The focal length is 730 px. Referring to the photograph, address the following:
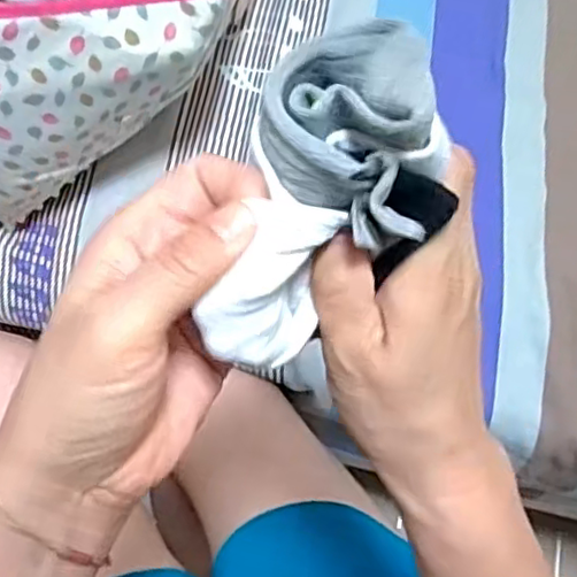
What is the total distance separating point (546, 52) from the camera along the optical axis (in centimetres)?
72.3

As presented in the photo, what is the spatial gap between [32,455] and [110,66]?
35.1cm

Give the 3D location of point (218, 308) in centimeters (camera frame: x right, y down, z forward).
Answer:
(-2.1, 0.6, 21.9)

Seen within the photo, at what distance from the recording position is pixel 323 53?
24.0 cm

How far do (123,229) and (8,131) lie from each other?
0.327 m

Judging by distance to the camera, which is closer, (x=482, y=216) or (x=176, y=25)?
(x=176, y=25)

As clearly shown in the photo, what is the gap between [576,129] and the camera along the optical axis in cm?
68.3

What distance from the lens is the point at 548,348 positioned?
603mm

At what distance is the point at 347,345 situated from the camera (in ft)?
0.814

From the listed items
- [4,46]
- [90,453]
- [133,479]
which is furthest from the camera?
[4,46]

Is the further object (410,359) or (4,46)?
(4,46)

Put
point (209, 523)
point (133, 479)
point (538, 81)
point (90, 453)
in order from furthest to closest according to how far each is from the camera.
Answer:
point (538, 81) → point (209, 523) → point (133, 479) → point (90, 453)

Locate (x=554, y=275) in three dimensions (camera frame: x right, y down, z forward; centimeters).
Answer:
(22.7, -1.1, 62.2)

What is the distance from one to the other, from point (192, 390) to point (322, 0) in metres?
0.587

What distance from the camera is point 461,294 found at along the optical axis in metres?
0.254

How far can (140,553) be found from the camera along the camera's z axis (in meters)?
0.565

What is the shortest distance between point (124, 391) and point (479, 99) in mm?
586

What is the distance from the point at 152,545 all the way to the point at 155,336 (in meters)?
0.411

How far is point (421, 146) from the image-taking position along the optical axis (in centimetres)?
22.2

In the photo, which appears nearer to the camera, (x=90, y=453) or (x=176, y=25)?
(x=90, y=453)

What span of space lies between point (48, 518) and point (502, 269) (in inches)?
18.61

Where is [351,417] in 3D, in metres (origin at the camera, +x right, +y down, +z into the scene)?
(0.022, 0.045, 0.260)

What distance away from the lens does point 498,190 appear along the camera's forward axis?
64.7 cm
